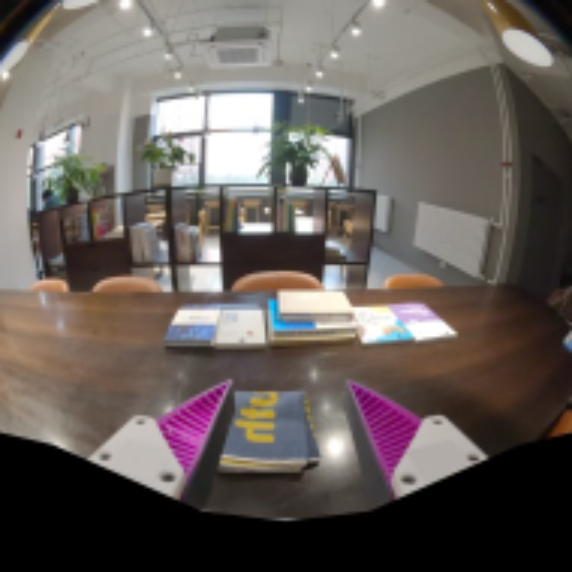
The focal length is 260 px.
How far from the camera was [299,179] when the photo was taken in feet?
5.888

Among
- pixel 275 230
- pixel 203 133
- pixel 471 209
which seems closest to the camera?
pixel 275 230

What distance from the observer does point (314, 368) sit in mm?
658

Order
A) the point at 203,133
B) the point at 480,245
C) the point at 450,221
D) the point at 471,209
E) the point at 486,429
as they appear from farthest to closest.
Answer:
1. the point at 203,133
2. the point at 450,221
3. the point at 471,209
4. the point at 480,245
5. the point at 486,429

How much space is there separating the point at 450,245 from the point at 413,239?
3.223 ft

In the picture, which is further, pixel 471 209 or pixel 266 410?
pixel 471 209

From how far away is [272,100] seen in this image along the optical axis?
4882mm

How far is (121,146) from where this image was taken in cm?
437.7

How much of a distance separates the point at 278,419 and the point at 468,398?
48.4cm

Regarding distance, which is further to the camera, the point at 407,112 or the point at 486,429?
the point at 407,112

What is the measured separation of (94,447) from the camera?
340 millimetres

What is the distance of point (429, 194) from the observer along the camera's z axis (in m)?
3.234

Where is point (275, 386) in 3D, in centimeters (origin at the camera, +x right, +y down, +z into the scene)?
(-2.5, 23.9, 59.3)

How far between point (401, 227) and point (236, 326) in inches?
160.93

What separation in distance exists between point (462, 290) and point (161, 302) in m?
1.462

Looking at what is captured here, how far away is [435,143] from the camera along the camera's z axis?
2.838 m

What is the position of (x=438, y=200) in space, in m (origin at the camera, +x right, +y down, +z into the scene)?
(2.097, -1.176, 3.055)

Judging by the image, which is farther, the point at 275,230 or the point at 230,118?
the point at 230,118

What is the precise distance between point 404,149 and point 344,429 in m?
4.456

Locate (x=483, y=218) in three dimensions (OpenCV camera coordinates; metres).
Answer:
(2.210, -0.749, 2.253)

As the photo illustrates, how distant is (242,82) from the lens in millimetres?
4250

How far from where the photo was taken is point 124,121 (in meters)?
4.163

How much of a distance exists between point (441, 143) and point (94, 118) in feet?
22.489
